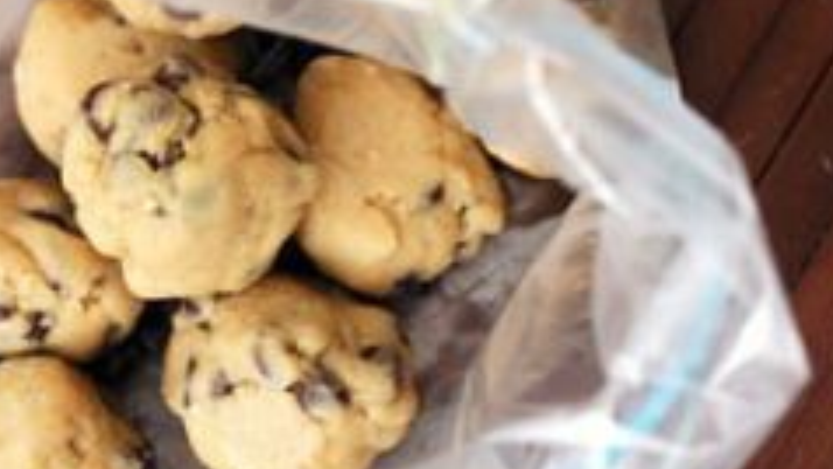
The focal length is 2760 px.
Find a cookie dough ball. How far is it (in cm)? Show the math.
Position in the image: (187, 180)
Opposite edges: (68, 134), (295, 225)
Size in the image = √((295 − 68)² + (225 − 134)²) = 245 px
Actual size ≈ 4.2 cm
Depth = focal length × actual size ÷ size in the image = 2760 × 4.2 ÷ 245 = 47.3 cm
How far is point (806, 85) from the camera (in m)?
0.544
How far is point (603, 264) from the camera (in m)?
0.487
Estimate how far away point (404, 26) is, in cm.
48.0
